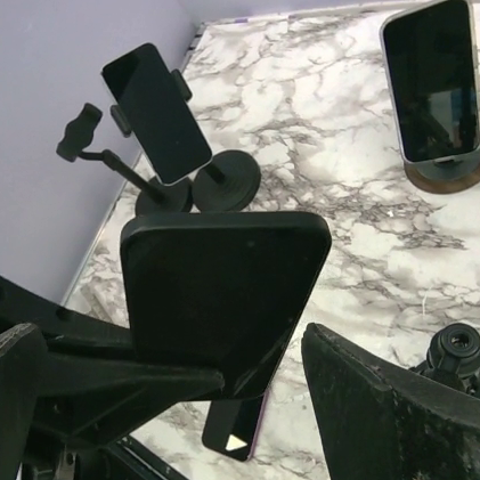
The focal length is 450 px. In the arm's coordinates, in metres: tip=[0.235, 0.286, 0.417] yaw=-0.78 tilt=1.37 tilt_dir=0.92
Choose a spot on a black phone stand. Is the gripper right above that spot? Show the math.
Black phone stand: at (456, 361)
Spot straight below the gripper: (391, 443)
Offset right in the image ≈ 0.079 m
Offset up in the image ≈ 0.013 m
Image right, in the arm's axes = (cos(yaw), sin(yaw)) = (cos(-0.78), sin(-0.78)) = (0.711, -0.703)
Image up, in the arm's axes = (-sin(yaw), cos(yaw)) = (0.703, 0.711)
Move = offset right * image right + offset up * image up = 0.079 * (0.711, -0.703) + 0.013 * (0.703, 0.711) = (0.065, -0.046) m
Goal = tip + move = (0.235, 0.286) + (0.065, -0.046) = (0.300, 0.240) m
Length of the move = sqrt(0.065^2 + (-0.046)^2) = 0.080 m
Lined up (within 0.02 m)? 0.080 >= 0.02, so no
